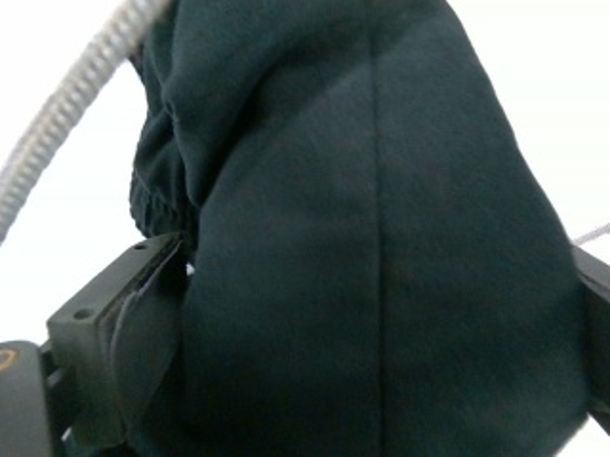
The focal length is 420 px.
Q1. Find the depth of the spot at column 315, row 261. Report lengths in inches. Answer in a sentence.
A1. I'd estimate 2.5in.

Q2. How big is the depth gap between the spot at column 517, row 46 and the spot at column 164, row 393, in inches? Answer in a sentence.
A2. The spot at column 517, row 46 is 5.6in farther back.

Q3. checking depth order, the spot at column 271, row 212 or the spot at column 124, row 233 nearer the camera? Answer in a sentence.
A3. I'd say the spot at column 271, row 212.

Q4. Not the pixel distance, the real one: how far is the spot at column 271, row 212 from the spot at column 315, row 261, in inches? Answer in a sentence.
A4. They're about 0.4in apart.

